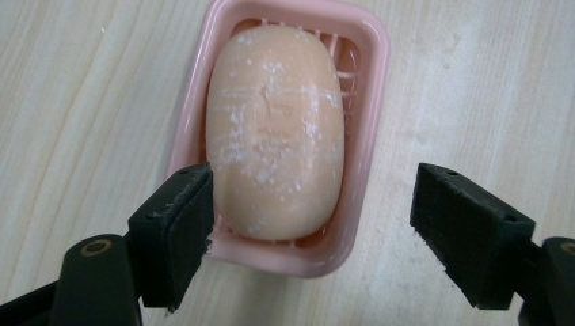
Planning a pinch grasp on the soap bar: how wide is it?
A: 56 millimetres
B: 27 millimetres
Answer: A
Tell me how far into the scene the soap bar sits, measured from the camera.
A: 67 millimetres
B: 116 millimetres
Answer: B
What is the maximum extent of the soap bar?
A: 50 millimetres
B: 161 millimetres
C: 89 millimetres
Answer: C
